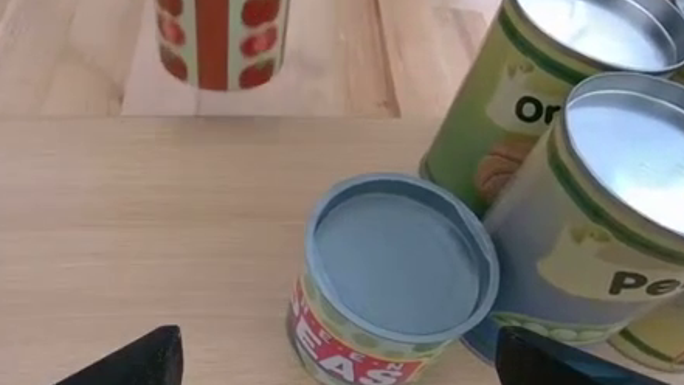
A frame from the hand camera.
**Question:** Which direction and how far sideways to align the fingertips with the peas-labelled small can @ [636, 205]? Tell me briefly.
**Answer:** Something like 76 millimeters right.

**Question:** What depth does the camera see the peas-labelled small can @ [636, 205] at? Answer in a sentence.
**Answer:** It's 128 millimeters away.

**Question:** From the hand camera, give the peas-labelled small can @ [636, 205]'s vertical offset from the gripper centerline. Tell me briefly.
**Answer:** 23 millimeters up in the tool frame.

